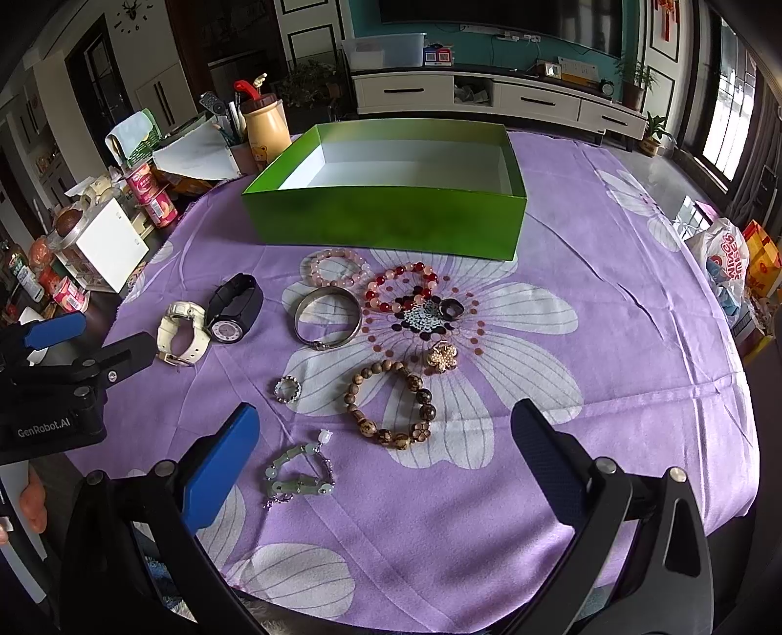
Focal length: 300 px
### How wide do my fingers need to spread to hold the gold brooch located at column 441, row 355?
That'd be about 22 mm.

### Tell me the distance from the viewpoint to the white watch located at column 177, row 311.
Depth: 230 mm.

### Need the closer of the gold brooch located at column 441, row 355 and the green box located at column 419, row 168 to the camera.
The gold brooch is the nearer one.

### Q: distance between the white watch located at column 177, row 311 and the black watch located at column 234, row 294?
~66 mm

